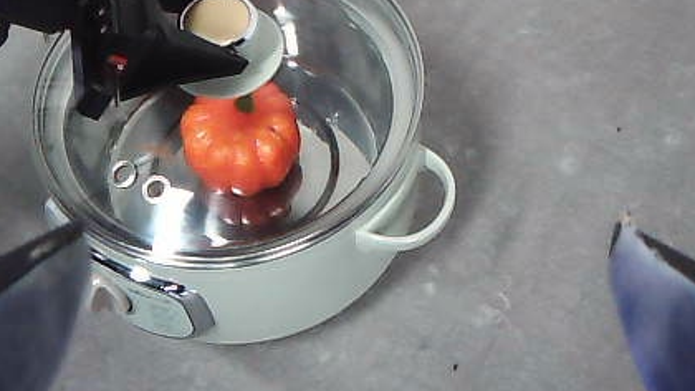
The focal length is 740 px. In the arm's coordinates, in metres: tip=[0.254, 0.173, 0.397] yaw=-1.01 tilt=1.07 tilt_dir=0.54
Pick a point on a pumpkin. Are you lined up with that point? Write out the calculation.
Pumpkin: pixel (242, 138)
Where the gripper would land if lowered straight down: below the image
Gap right in the image ≈ -0.059 m
Gap up in the image ≈ 0.220 m
Image right, in the arm's axes = (cos(yaw), sin(yaw)) = (cos(-1.01), sin(-1.01)) = (0.532, -0.847)
Image up, in the arm's axes = (-sin(yaw), cos(yaw)) = (0.847, 0.532)
Move = gap right × image right + gap up × image up = -0.059 × (0.532, -0.847) + 0.220 × (0.847, 0.532) = (0.155, 0.167) m
New position = tip + move = (0.254, 0.173) + (0.155, 0.167) = (0.409, 0.340) m
Distance to move = √(0.155² + 0.167²) = 0.228 m
Lined up (within 0.02 m)? 0.228 ≥ 0.02, so no
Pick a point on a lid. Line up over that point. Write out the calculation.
Lid: pixel (308, 58)
Where the gripper would land if lowered straight down: below the image
Gap right in the image ≈ -0.020 m
Gap up in the image ≈ 0.312 m
Image right, in the arm's axes = (cos(yaw), sin(yaw)) = (cos(-1.01), sin(-1.01)) = (0.532, -0.847)
Image up, in the arm's axes = (-sin(yaw), cos(yaw)) = (0.847, 0.532)
Move = gap right × image right + gap up × image up = -0.020 × (0.532, -0.847) + 0.312 × (0.847, 0.532) = (0.254, 0.183) m
New position = tip + move = (0.254, 0.173) + (0.254, 0.183) = (0.508, 0.356) m
Distance to move = √(0.254² + 0.183²) = 0.313 m
Already lined up (within 0.02 m)? 0.313 ≥ 0.02, so no
